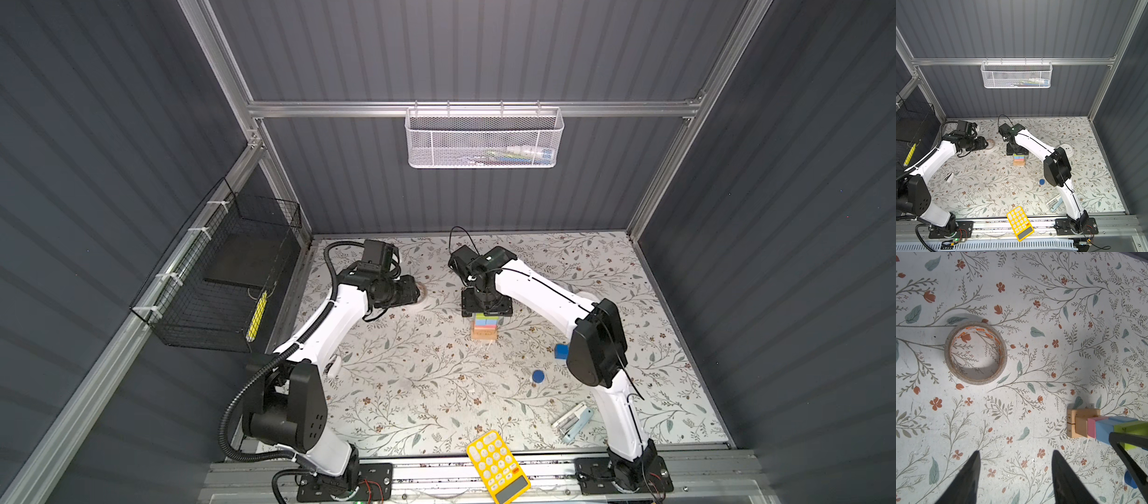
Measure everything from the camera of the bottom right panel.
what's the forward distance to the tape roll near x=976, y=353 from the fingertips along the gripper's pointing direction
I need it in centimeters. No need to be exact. 17
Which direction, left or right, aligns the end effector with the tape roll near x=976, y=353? left
